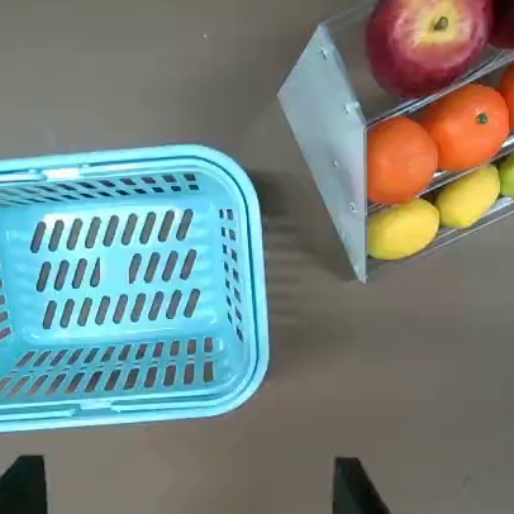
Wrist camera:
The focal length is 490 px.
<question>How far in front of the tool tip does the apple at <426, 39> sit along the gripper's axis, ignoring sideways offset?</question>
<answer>0.182 metres</answer>
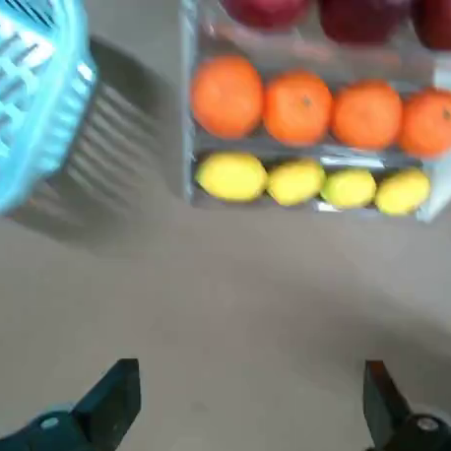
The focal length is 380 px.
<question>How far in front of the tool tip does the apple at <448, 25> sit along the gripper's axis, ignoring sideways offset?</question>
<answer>0.153 metres</answer>
